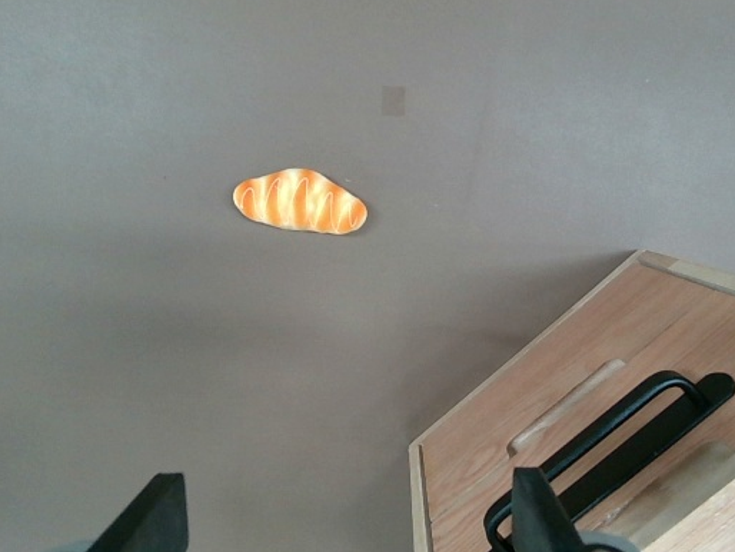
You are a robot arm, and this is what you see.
Point (714, 276) appears at a camera distance of 17in.
The camera's distance to point (123, 139) is greater than its distance to point (659, 383) by 10in.
Looking at point (687, 359) and point (651, 136), what sits nearer the lens is point (687, 359).
Point (421, 365) appears at a camera distance of 24in.
Seen from the camera, point (729, 70) lies at a depth of 22in.
